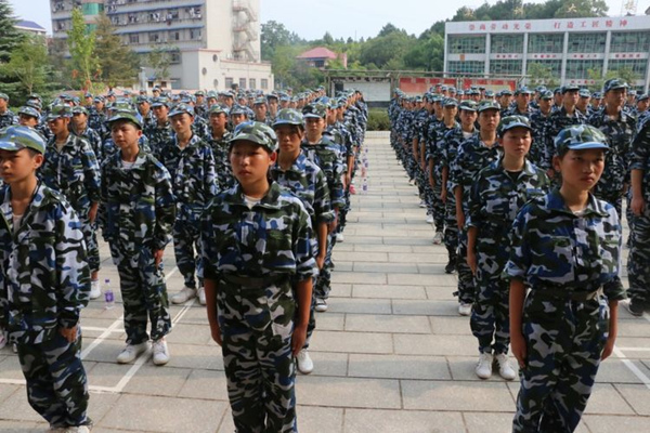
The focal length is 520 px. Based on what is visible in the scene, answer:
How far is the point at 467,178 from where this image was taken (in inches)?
193

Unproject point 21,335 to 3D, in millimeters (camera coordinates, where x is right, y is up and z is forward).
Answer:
(-1808, -706, 3098)

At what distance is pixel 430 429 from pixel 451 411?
0.28 meters

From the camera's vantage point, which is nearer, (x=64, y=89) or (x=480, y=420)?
(x=480, y=420)

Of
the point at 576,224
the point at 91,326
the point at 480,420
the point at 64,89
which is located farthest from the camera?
the point at 64,89

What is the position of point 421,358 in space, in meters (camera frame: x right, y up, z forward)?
(0.85, -1.25, 4.57)

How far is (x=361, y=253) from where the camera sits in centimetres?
787

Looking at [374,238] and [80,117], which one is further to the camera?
[374,238]

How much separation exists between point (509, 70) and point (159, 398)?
61288 millimetres

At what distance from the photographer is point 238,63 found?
5875 centimetres

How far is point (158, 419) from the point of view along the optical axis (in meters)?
3.67

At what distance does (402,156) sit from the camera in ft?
54.5

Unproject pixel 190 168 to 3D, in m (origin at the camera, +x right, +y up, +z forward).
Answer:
(-1.43, 0.51, 5.53)

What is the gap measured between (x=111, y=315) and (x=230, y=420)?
2.48m

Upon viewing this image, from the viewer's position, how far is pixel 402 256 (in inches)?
305

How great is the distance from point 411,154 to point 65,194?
379 inches

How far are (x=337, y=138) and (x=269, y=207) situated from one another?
384 centimetres

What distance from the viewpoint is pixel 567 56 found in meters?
56.3

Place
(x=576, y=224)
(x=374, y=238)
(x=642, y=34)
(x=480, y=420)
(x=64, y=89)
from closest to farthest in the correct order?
1. (x=576, y=224)
2. (x=480, y=420)
3. (x=374, y=238)
4. (x=64, y=89)
5. (x=642, y=34)

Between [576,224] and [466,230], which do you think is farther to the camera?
[466,230]

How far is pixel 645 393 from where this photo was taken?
3.96 meters

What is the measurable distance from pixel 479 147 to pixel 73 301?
143 inches

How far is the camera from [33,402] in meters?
3.28
